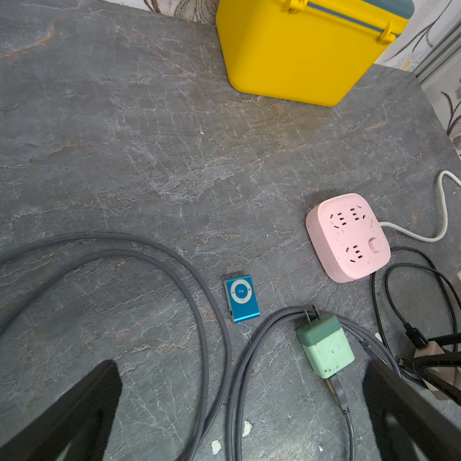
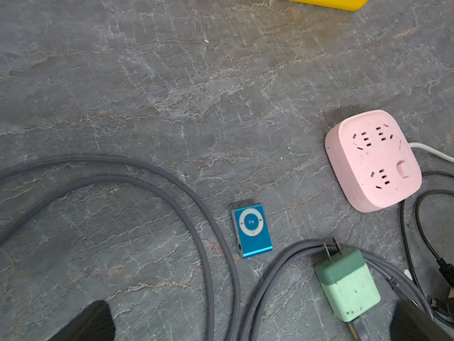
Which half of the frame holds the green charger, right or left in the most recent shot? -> right
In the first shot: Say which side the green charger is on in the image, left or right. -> right
